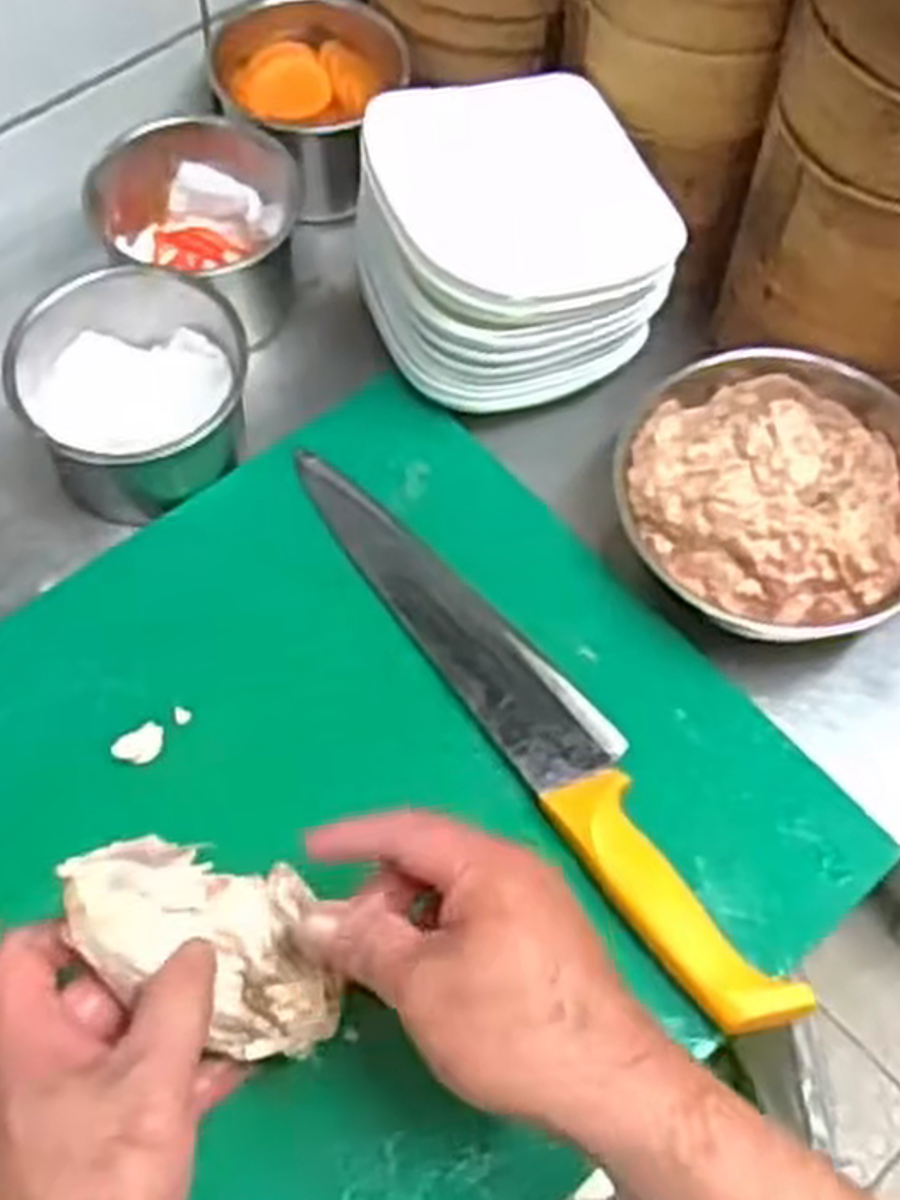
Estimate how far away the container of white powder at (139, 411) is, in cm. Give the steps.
Edges: (123, 263), (125, 526)
Physical size parallel to the image plane ≈ 14.5 cm
Size in the image = √((125 − 123)² + (526 − 263)²) = 263 px
Focal length ≈ 1340 px
Distance = focal length × physical size ÷ size in the image = 1340 × 14.5 ÷ 263 = 73.9 cm
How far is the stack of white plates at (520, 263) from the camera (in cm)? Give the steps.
Edges: (516, 77), (516, 412)
Physical size parallel to the image plane ≈ 18.4 cm
Size in the image = 412 − 77 = 335 px
Distance = focal length × physical size ÷ size in the image = 1340 × 18.4 ÷ 335 = 73.6 cm
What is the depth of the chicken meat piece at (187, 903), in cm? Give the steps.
Edges: (63, 924), (343, 983)
Physical size parallel to the image plane ≈ 10.8 cm
Size in the image = √((343 − 63)² + (983 − 924)²) = 286 px
Distance = focal length × physical size ÷ size in the image = 1340 × 10.8 ÷ 286 = 50.6 cm
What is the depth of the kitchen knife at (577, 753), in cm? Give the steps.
Edges: (307, 450), (767, 1031)
Physical size parallel to the image plane ≈ 36.3 cm
Size in the image = √((767 − 307)² + (1031 − 450)²) = 741 px
Distance = focal length × physical size ÷ size in the image = 1340 × 36.3 ÷ 741 = 65.6 cm
